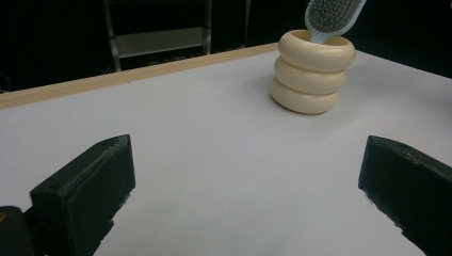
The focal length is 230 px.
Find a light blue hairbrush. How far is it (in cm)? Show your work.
Pixel: (329, 16)
Opposite edges: (305, 21), (355, 21)
Size in pixels = 355 - 305 = 50 px
Physical size ≈ 6.3 cm
Distance from the camera = focal length × physical size / size in pixels = 230 × 6.3 / 50 = 29.0 cm
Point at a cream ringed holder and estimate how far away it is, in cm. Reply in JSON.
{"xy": [312, 73], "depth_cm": 30.3}
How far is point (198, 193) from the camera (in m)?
0.215
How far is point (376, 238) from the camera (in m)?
0.194
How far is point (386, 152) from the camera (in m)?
0.077
